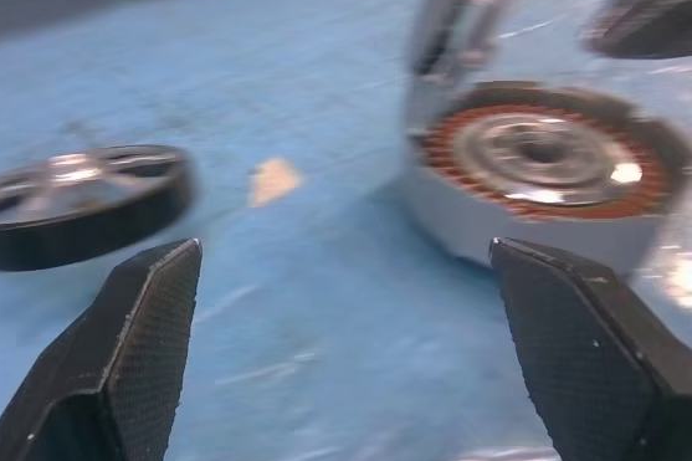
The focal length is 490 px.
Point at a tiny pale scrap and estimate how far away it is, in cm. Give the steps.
Location: (268, 179)
Edge pixels: (249, 189), (296, 168)
Size in the image = √((296 - 249)² + (189 - 168)²) = 51 px
Physical size ≈ 2.4 cm
Depth = focal length · physical size / size in the image = 490 · 2.4 / 51 = 23.1 cm
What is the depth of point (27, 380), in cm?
6.1
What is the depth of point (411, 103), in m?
0.161
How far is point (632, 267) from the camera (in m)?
0.154
